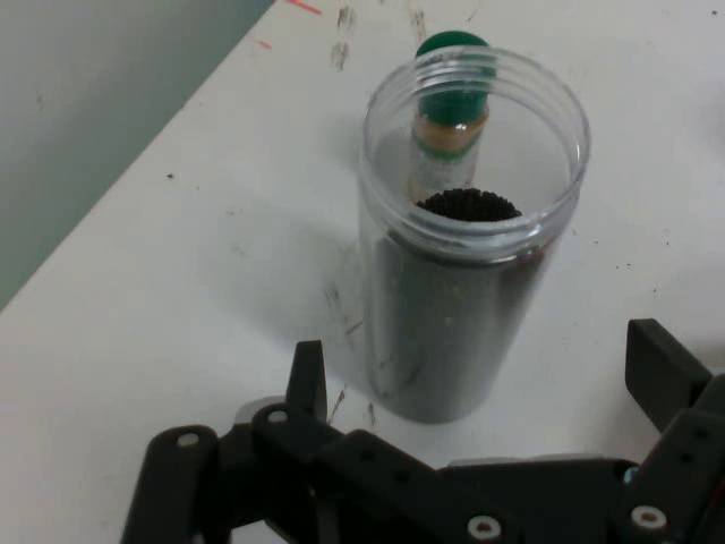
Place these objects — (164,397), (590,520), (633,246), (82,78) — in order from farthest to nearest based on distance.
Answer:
(82,78)
(633,246)
(164,397)
(590,520)

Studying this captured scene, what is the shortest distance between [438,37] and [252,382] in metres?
0.179

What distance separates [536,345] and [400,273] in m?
0.156

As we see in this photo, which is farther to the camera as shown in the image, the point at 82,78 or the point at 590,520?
the point at 82,78

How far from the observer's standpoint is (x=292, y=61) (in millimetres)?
416

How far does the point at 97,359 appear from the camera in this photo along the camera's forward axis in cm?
33.5

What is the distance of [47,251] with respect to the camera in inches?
21.55

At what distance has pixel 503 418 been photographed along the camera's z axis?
322mm

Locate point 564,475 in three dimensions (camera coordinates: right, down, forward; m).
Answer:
(0.033, 0.033, 0.113)

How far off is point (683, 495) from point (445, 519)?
0.035m

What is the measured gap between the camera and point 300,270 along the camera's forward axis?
0.355 metres

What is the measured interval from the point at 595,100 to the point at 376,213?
0.265 m

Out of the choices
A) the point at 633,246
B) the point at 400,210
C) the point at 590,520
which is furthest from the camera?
the point at 633,246

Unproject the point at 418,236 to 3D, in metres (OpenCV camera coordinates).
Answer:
(0.015, -0.009, 0.183)

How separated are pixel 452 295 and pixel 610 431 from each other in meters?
0.160

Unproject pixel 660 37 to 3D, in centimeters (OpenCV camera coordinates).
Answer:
(18.4, -14.4, 42.8)

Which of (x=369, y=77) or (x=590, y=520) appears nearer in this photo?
(x=590, y=520)

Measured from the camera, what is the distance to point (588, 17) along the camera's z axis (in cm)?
43.6

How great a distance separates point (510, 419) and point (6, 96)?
14.88 inches

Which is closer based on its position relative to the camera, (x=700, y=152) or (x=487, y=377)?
(x=487, y=377)

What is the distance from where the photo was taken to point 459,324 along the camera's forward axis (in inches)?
8.78

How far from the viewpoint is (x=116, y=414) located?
1.061ft

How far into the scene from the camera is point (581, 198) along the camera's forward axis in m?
0.375
